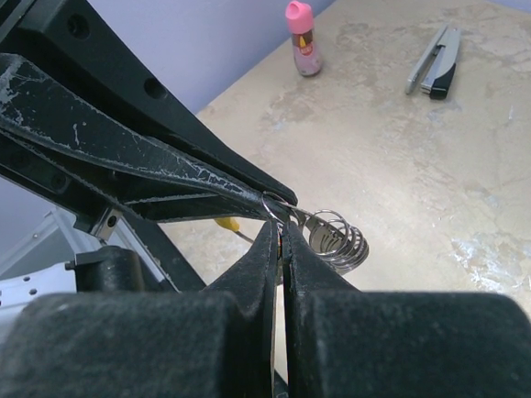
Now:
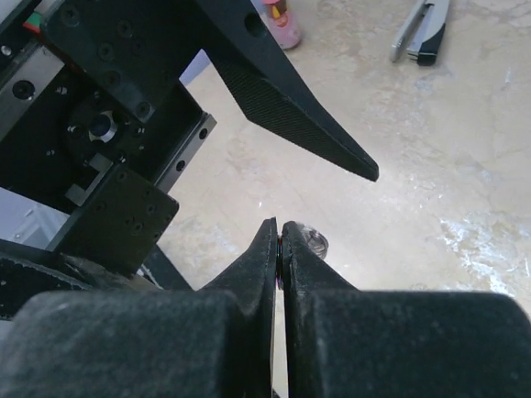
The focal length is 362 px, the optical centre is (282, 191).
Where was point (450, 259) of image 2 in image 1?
[461, 275]
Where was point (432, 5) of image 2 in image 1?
[443, 47]
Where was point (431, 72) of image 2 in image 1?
[442, 106]
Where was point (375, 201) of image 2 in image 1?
[391, 218]
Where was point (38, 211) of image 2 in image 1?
[57, 213]
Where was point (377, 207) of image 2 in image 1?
[392, 224]
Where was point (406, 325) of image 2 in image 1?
on the gripper
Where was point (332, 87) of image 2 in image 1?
[350, 113]
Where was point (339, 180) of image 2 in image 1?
[357, 198]
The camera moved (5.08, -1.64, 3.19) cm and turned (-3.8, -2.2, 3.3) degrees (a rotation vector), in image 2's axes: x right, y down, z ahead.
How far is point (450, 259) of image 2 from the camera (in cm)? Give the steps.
Match in image 1: (461, 275)
Lens distortion: small
Without the rotation = (461, 275) rotated by (3.8, 2.2, -3.3) degrees = (480, 241)
Shift in x = 480 − 450 = 30 px
Pixels from centre = 480 − 282 = 198 px
Depth = (focal length × move right − pixels from centre × move ahead) / shift = (362 × 5.08 − 198 × 3.19) / 30 = (1838.96 − 631.62) / 30 = 1207.34 / 30 = 40.2 cm
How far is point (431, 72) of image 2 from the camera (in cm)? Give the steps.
Match in image 1: (442, 106)
Lens distortion: small
Without the rotation = (442, 106) rotated by (3.8, 2.2, -3.3) degrees = (456, 69)
Shift in x = 456 − 431 = 25 px
Pixels from centre = 456 − 282 = 174 px
Depth = (focal length × move right − pixels from centre × move ahead) / shift = (362 × 5.08 − 174 × 3.19) / 25 = (1838.96 − 555.06) / 25 = 1283.9 / 25 = 51.4 cm
